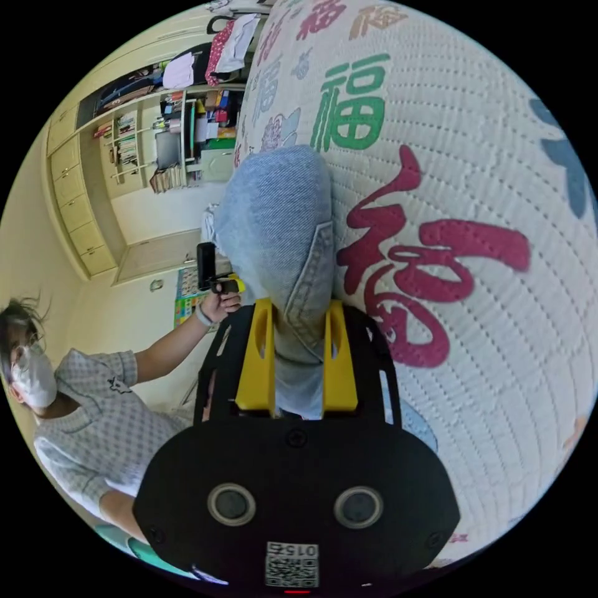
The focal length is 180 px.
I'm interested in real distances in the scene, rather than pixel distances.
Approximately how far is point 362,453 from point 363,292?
0.129 m

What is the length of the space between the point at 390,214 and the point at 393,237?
0.017 metres

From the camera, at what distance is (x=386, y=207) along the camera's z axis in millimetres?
107

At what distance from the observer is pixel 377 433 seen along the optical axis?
0.044 meters

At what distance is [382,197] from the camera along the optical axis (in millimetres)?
107

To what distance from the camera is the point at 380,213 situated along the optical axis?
11.3cm

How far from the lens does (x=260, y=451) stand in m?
0.040

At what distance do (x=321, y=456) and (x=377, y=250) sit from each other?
0.434ft

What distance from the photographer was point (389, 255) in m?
0.117

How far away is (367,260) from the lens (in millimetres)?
137

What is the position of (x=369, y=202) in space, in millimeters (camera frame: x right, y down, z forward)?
(53, -78, 119)

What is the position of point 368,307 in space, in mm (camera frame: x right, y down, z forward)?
(59, 4, 148)

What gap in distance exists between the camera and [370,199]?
0.381ft

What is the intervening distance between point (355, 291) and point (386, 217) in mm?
71

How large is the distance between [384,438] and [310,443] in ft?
0.079

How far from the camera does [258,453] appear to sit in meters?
0.040

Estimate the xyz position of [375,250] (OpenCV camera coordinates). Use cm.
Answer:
(5.8, -4.1, 12.7)
